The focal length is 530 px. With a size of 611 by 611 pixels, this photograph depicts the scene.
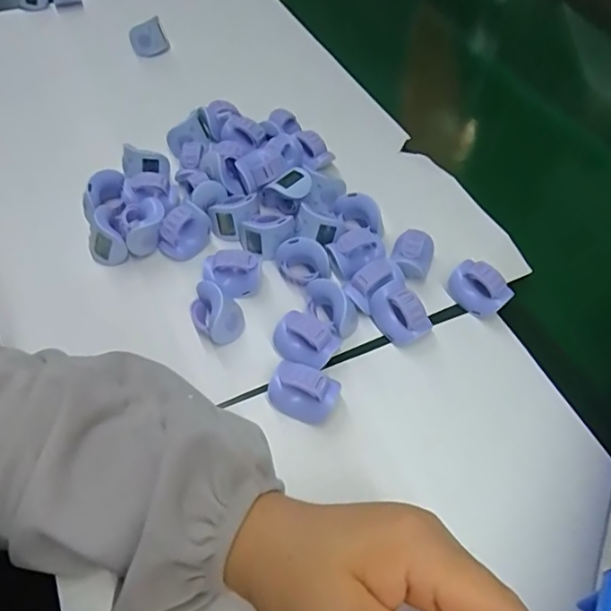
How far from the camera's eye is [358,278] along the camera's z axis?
0.364m

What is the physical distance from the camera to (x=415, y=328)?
1.144 ft

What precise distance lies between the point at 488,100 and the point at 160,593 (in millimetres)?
1830

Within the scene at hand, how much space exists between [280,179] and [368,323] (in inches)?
5.15

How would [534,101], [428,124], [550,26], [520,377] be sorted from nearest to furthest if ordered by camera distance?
[520,377] → [550,26] → [534,101] → [428,124]

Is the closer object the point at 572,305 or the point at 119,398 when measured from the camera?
the point at 119,398

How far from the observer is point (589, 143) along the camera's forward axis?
167.4 centimetres

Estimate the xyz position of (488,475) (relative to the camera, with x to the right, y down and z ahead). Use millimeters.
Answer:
(132, 122, 383)

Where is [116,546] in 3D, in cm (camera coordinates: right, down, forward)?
(-7.9, 10.1, 22.3)

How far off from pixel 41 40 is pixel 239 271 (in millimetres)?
472

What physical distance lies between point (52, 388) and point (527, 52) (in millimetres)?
1695

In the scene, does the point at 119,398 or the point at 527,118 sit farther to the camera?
the point at 527,118

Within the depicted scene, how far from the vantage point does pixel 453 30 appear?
64.42 inches

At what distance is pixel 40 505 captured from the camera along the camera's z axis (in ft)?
0.756

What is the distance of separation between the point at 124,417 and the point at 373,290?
17.7 cm

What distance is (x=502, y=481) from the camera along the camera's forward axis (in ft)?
1.248

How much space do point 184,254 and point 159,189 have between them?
0.057 metres

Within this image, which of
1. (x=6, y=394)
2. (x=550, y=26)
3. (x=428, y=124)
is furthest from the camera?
(x=428, y=124)

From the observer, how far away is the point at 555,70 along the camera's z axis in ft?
5.149

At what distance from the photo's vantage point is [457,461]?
387 mm

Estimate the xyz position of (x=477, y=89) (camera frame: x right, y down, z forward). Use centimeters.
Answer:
(55.8, -69.9, 172.2)

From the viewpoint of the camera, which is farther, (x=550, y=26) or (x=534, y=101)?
(x=534, y=101)

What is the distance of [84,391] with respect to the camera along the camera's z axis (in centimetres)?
25.3
